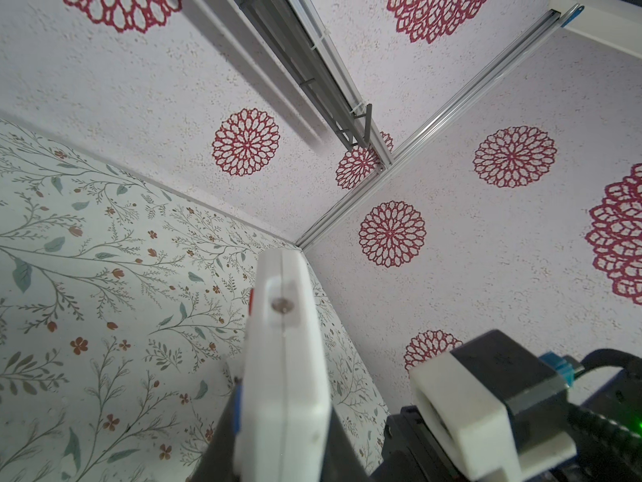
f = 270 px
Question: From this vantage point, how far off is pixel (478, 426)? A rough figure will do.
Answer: Approximately 0.11m.

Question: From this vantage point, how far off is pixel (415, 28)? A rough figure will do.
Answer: Approximately 0.64m.

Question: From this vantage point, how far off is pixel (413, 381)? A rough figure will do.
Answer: Approximately 0.13m.

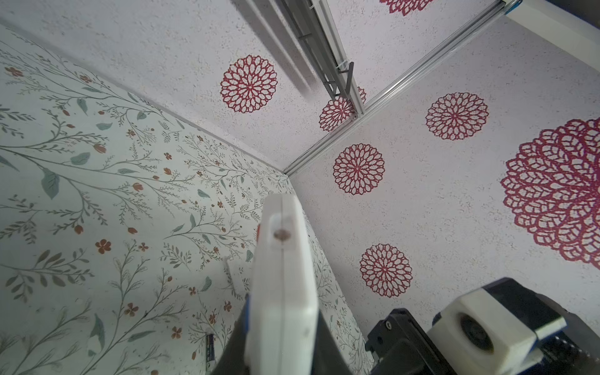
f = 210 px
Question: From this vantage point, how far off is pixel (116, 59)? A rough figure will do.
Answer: Approximately 0.43m.

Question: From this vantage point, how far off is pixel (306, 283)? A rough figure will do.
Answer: Approximately 0.06m.

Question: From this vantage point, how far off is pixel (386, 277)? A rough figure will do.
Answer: Approximately 0.75m.

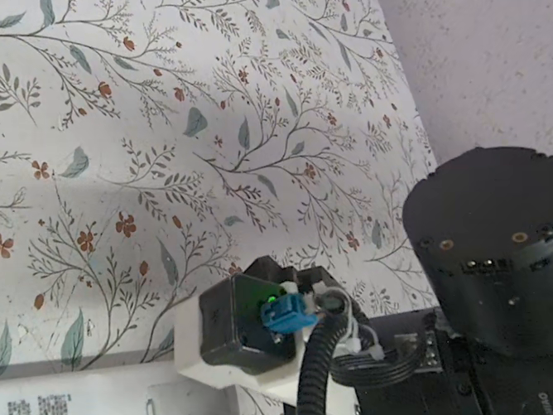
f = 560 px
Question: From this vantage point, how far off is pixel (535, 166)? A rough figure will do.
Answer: Approximately 0.24m.

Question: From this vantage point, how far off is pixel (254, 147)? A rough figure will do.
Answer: Approximately 0.50m.

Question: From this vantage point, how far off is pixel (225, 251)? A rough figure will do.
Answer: Approximately 0.43m.

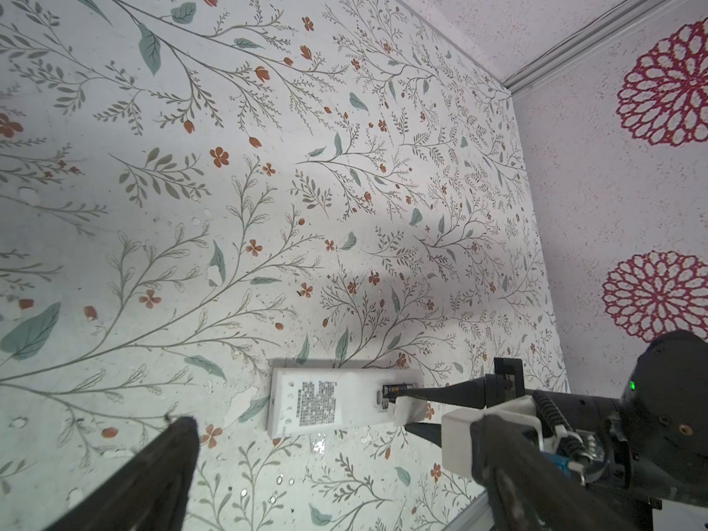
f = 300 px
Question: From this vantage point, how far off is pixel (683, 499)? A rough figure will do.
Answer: Approximately 0.20m.

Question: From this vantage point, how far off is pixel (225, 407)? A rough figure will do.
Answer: Approximately 0.23m.

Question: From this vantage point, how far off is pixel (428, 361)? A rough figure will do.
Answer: Approximately 0.38m.

